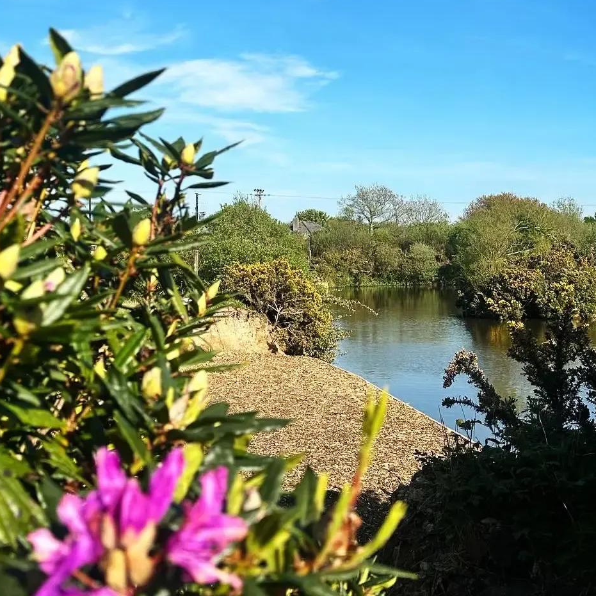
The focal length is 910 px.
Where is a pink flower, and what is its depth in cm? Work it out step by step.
Location: (207, 533)
Endpoints: (200, 583), (216, 469)
Size in pixels = sqrt((216 - 200)**2 + (583 - 469)**2) = 115 px
True size ~ 6.0 cm
Distance from the camera = focal length * true size / size in pixels = 910 * 6.0 / 115 = 47.5 cm
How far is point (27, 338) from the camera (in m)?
0.497
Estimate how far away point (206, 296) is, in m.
0.567
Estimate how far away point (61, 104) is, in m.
0.510
